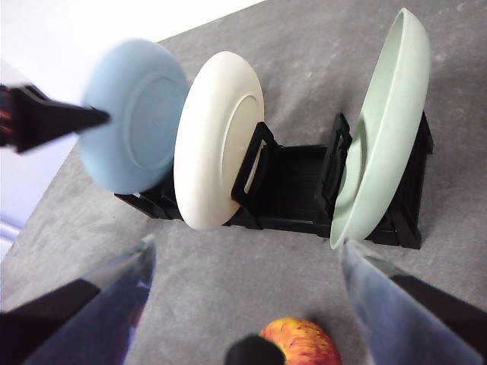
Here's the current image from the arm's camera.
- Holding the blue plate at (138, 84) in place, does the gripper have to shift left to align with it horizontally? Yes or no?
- Yes.
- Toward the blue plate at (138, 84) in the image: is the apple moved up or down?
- Up.
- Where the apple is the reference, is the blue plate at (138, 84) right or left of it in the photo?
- Left.
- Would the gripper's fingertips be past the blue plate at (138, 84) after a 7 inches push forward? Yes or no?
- No.
